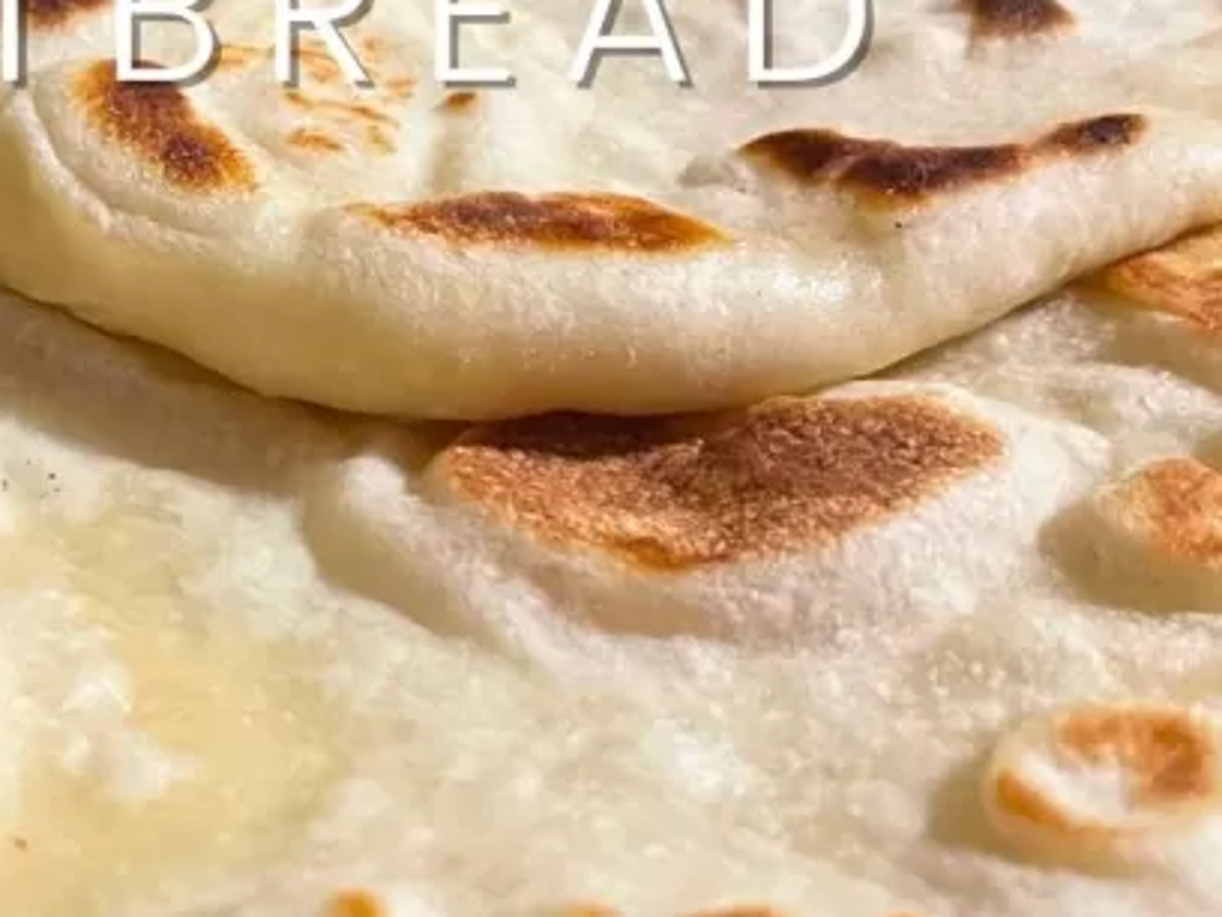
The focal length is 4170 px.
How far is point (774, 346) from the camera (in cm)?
37.0
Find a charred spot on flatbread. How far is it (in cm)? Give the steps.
Position in the image: (717, 480)
Edge pixels: (453, 498), (998, 454)
Size in pixels = √((998 − 453)² + (498 − 454)²) = 547 px
Actual size ≈ 4.8 cm
Depth = focal length × actual size / size in pixels = 4170 × 4.8 / 547 = 36.6 cm
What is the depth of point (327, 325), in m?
0.370
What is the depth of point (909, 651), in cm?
35.2
